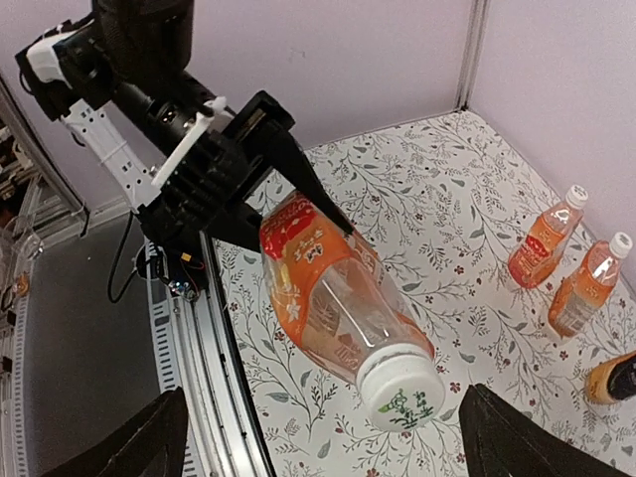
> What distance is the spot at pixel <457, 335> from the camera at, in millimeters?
approx. 471 mm
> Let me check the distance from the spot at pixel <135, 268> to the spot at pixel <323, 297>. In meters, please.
approx. 0.560 m
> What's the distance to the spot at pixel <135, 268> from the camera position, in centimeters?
approx. 57.9 cm
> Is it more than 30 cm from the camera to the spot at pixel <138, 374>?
yes
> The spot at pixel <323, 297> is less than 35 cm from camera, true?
yes
